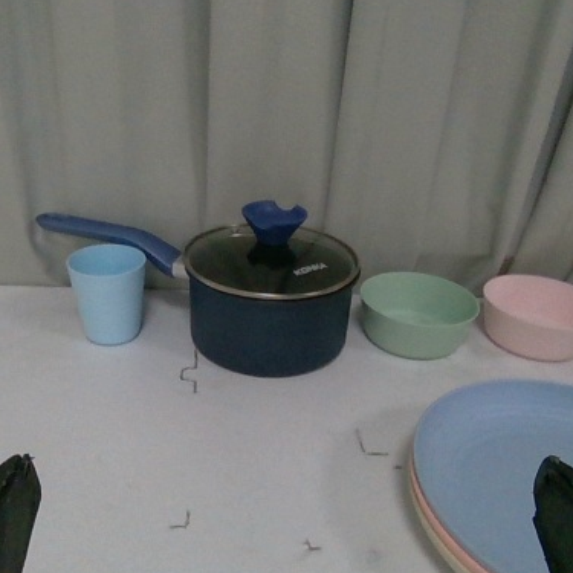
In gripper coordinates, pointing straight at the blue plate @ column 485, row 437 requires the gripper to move down.
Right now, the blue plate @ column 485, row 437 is 43.5 cm from the gripper tips.
